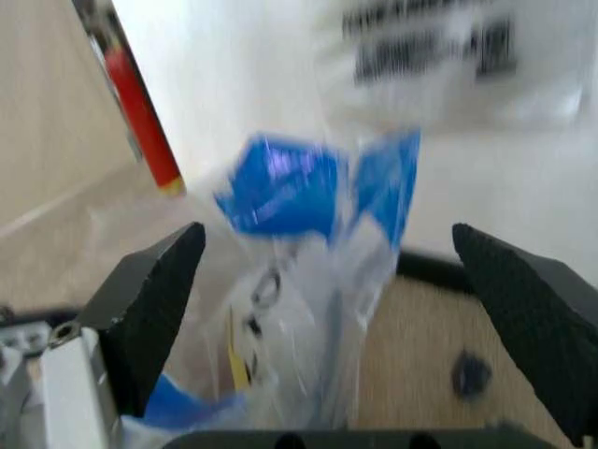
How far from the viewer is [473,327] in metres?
0.454

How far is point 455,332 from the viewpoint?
1.504ft

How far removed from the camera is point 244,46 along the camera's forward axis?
0.562 metres

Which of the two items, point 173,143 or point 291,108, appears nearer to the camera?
point 291,108

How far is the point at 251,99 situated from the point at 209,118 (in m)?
0.174

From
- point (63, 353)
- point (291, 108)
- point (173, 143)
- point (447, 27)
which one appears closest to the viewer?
point (63, 353)

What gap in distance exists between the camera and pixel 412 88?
39.0cm

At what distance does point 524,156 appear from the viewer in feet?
1.170

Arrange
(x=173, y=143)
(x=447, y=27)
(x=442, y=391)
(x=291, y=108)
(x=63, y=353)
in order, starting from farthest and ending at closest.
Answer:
(x=173, y=143) → (x=291, y=108) → (x=442, y=391) → (x=447, y=27) → (x=63, y=353)

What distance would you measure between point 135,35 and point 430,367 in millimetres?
877

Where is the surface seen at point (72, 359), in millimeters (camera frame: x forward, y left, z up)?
(62, 46, -20)

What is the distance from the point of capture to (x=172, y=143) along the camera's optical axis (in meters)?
0.920

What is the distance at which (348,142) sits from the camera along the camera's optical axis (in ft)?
1.624

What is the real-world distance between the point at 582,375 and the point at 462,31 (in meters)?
0.337

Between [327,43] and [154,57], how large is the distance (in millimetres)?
546

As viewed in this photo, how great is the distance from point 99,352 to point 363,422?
1.407 ft

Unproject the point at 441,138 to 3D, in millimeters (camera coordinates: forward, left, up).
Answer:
(407, -196, 89)

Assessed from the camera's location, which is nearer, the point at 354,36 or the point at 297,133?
the point at 354,36

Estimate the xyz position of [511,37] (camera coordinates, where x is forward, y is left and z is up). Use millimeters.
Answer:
(303, -218, 143)

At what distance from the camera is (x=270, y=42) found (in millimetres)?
520

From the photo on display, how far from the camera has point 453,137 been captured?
1.303ft

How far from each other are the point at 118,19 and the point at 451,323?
969 millimetres

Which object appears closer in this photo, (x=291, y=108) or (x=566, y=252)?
(x=566, y=252)
